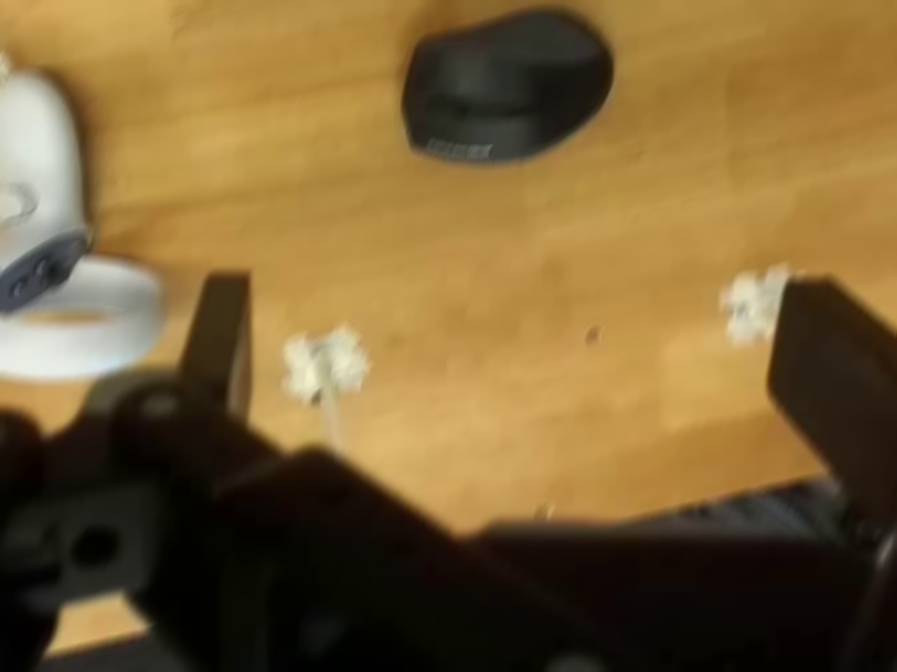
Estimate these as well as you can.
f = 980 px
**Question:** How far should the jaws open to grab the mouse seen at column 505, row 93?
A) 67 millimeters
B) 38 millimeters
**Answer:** A)

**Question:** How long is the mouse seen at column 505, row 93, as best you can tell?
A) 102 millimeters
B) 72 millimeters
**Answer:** A)

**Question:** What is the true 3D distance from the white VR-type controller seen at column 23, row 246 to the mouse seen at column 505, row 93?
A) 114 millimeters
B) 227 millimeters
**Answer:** B)

